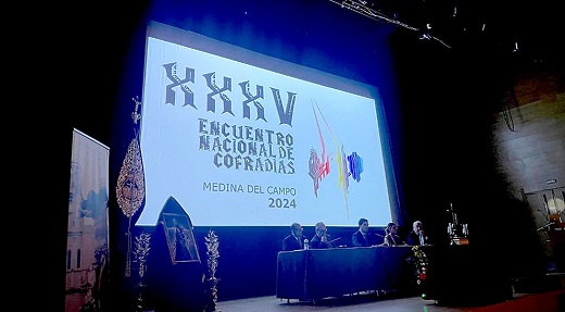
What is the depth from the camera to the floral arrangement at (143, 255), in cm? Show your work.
Opposite edges: (144, 232), (140, 277)
Real size parallel to the image plane: about 38.2 cm
Size in pixels = sqrt((144 - 140)^2 + (277 - 232)^2) = 45 px
Focal length: about 370 px
Depth = focal length * real size / size in pixels = 370 * 38.2 / 45 = 314.1 cm
